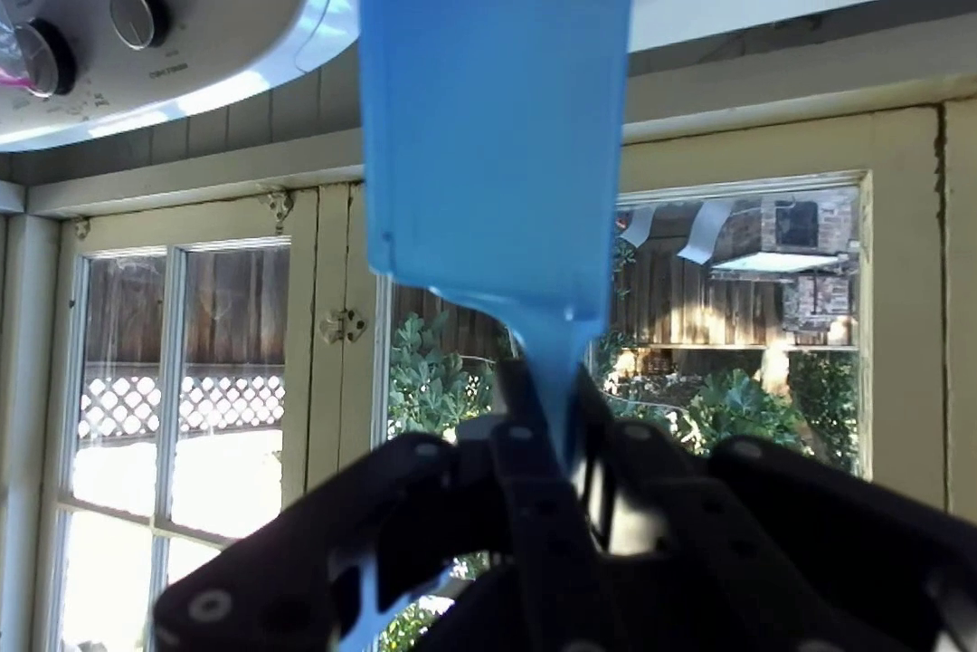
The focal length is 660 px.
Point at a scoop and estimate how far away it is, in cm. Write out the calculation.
Pixel: (497, 153)
Endpoints: (366, 229), (612, 237)
Apparent span = √((612 - 366)² + (237 - 229)²) = 246 px
Real span ≈ 5.3 cm
Depth = focal length × real span / apparent span = 660 × 5.3 / 246 = 14.2 cm
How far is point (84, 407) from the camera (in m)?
1.164
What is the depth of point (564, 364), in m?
0.151
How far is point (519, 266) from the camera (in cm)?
14.6
